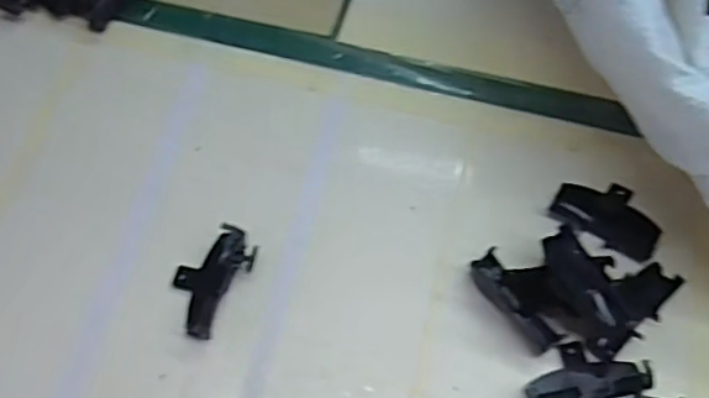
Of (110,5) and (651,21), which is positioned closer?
(651,21)

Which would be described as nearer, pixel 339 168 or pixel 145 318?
pixel 145 318

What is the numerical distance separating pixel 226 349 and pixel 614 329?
0.446 ft

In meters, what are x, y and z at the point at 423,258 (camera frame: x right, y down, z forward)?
(0.026, 0.023, 0.275)

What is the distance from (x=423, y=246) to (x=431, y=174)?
3.1cm

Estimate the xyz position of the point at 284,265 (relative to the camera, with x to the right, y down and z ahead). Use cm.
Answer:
(-2.7, 2.5, 27.4)

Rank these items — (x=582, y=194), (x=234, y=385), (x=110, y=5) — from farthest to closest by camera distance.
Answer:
1. (x=110, y=5)
2. (x=582, y=194)
3. (x=234, y=385)

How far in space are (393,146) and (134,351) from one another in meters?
0.128

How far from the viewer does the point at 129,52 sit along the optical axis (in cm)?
32.3

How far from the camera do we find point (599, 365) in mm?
254

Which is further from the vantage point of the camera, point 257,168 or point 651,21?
point 257,168

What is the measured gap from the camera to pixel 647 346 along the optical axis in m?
0.253

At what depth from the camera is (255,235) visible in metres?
0.277

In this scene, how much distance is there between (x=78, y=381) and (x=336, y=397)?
91 mm

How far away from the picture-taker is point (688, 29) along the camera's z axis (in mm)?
237

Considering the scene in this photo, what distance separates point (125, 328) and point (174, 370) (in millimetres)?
25

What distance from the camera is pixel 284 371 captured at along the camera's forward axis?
10.04 inches

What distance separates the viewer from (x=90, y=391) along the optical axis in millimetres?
252

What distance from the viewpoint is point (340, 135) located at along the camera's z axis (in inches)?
11.85

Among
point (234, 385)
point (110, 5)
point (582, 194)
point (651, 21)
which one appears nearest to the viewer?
point (651, 21)

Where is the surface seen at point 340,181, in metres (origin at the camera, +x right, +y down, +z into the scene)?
(-0.006, -0.007, 0.291)

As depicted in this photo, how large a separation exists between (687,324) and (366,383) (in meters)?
0.117

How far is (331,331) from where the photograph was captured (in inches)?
10.36
